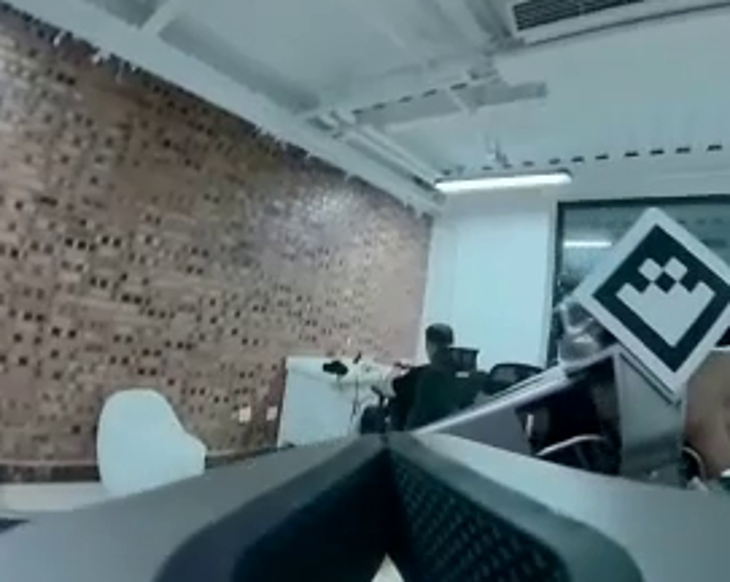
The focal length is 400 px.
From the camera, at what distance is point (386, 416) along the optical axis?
3573 millimetres

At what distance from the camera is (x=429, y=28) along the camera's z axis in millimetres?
2479

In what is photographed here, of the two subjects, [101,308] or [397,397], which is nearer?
[101,308]

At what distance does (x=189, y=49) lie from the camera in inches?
113.60

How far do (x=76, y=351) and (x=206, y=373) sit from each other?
43.26 inches

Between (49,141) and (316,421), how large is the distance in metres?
3.324

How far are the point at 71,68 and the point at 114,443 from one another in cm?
261.3

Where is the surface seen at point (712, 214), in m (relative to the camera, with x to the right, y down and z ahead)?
(4.107, -0.790, 3.785)

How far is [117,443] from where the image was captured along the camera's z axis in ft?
8.266

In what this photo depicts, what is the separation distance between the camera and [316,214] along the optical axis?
4.229m

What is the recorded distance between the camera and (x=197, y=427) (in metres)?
3.411

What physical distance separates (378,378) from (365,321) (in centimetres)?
115.8

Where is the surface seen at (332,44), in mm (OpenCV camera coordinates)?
(-277, -1915, 2804)

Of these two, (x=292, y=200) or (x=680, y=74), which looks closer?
(x=680, y=74)

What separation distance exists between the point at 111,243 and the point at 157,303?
0.582 m

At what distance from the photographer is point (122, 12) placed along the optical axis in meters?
2.464

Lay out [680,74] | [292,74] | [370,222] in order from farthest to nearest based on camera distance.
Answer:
[370,222] > [292,74] > [680,74]

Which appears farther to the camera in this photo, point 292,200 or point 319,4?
point 292,200

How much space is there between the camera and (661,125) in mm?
3108

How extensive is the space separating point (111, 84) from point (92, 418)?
2.459m

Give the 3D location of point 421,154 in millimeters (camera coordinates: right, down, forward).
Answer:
(678, -1639, 4659)

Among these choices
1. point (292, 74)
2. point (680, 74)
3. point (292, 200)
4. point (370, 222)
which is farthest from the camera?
point (370, 222)

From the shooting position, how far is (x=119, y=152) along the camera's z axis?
2662 mm
